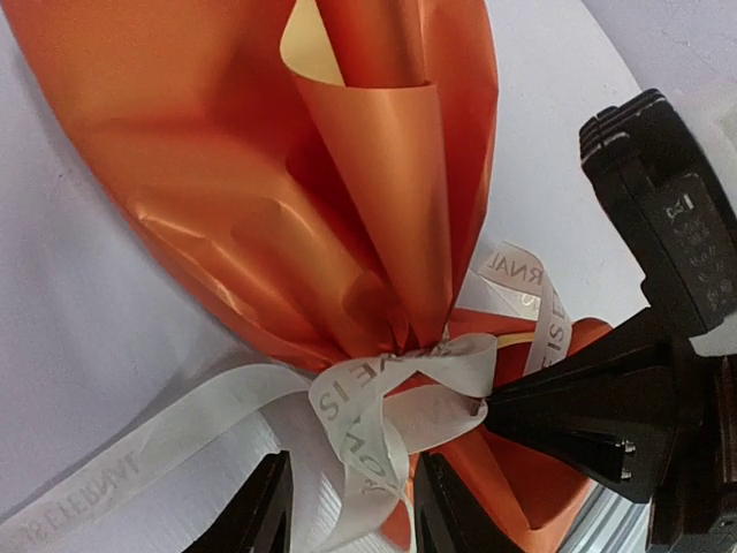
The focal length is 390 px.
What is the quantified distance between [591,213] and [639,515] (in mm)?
289

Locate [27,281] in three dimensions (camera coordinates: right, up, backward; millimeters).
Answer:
(-150, -6, -134)

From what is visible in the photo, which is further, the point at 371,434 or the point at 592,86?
the point at 592,86

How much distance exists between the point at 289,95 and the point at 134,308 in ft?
0.368

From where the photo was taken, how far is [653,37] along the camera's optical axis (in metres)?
0.418

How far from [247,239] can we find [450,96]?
97 millimetres

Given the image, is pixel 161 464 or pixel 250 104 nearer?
pixel 250 104

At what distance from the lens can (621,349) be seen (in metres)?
0.114

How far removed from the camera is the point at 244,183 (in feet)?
0.352

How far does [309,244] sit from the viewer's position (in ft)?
0.377

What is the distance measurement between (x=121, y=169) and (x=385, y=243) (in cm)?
8.2

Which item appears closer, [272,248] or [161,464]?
[272,248]

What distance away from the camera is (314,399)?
5.14 inches

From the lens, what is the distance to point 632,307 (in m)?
0.305

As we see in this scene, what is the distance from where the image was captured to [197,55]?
0.106 metres

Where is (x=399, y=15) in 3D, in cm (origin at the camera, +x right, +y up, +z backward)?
(1.2, 7.6, -10.0)

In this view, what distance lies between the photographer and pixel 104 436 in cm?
13.6
